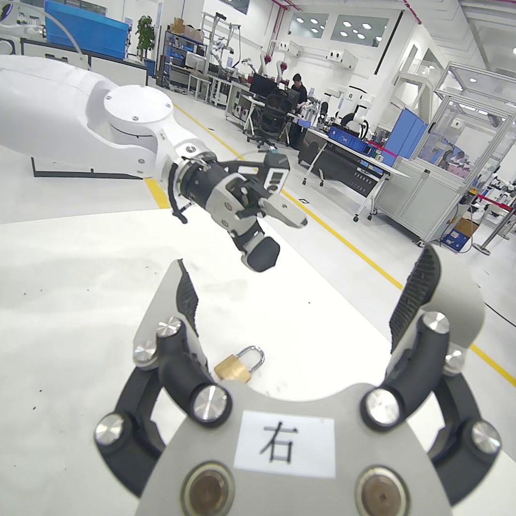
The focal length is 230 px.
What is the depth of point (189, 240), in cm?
53.8
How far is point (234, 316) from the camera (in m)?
0.412
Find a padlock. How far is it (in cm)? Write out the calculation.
Pixel: (228, 370)
Opposite edges: (233, 355), (250, 377)
Size in pixels = √((250 - 233)² + (377 - 355)²) = 28 px
Real size ≈ 4.0 cm
Depth = focal length × real size / size in pixels = 230 × 4.0 / 28 = 32.9 cm
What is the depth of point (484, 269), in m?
3.283
